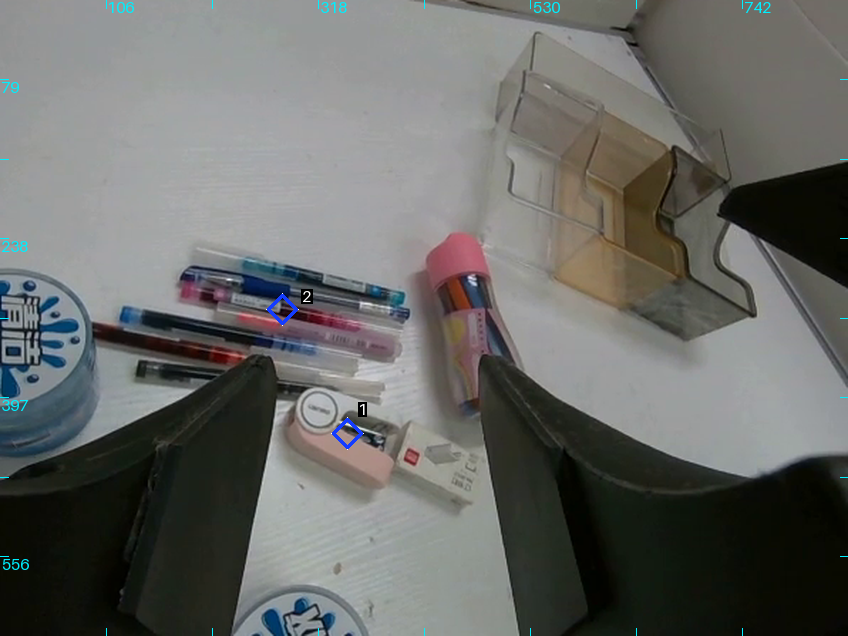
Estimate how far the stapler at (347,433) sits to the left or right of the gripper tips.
Left: 2.1 cm.
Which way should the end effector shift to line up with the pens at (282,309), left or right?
Left.
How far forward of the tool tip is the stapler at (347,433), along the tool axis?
5.7 cm.
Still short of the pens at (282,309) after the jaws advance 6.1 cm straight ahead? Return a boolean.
True
